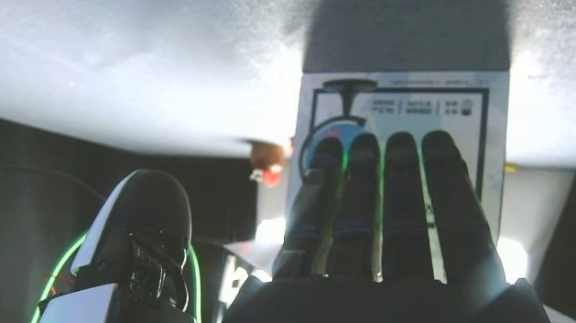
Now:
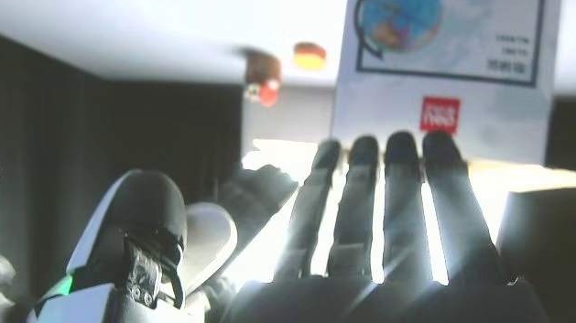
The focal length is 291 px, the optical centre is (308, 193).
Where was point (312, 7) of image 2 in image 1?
[292, 118]
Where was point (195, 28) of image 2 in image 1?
[200, 128]
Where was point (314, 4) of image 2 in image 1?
[293, 116]
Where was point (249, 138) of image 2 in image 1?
[263, 207]
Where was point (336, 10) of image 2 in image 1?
hidden
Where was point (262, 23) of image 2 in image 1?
[254, 126]
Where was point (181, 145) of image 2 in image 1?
[204, 210]
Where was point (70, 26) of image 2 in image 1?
[104, 126]
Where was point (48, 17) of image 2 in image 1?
[85, 121]
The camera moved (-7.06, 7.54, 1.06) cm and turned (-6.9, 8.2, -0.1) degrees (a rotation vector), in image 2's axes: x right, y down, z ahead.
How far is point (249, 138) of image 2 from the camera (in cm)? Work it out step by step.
Match in image 1: (263, 207)
Lens distortion: small
Without the rotation = (263, 207) rotated by (6.9, -8.2, 0.1) degrees = (219, 172)
Parallax in y = 172 − 138 = 34 px
Pixels from centre = 172 − 193 = -21 px
Depth = (focal length × move down − pixels from centre × move ahead) ÷ parallax = (291 × 7.54 − (-21) × 1.06) ÷ 34 = (2194.14 − (-22.26)) ÷ 34 = 2216.4 ÷ 34 = 65.2 cm
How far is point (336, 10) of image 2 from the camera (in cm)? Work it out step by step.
Match in image 1: hidden, so can't triangulate
Estimated depth ≈ 31.4 cm
